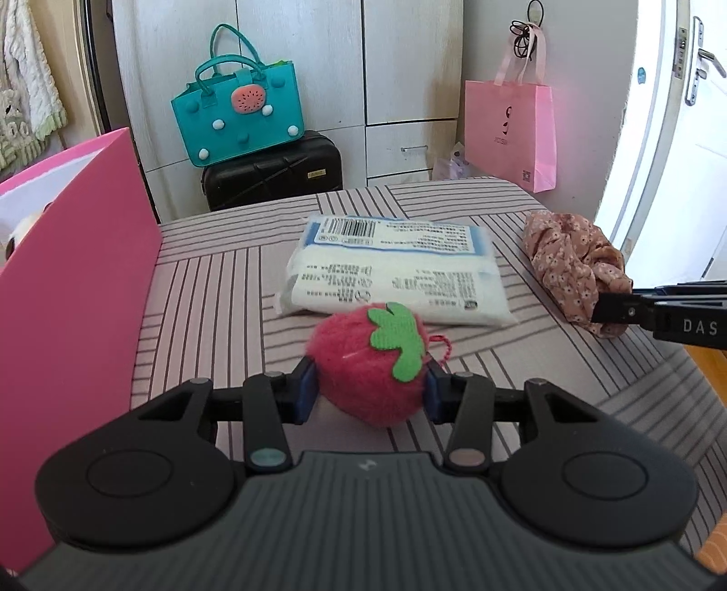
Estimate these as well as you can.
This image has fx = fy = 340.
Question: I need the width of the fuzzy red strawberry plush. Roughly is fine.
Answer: 47 millimetres wide.

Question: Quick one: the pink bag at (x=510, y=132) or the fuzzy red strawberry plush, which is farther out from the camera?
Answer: The pink bag is deeper.

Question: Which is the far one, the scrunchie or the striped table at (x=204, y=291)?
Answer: The striped table, I'd say.

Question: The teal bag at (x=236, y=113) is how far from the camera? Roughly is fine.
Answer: Estimated at 652 millimetres.

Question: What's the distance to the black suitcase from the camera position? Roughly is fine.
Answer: The black suitcase sits about 729 millimetres away.

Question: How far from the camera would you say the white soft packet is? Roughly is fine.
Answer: That's 194 millimetres.

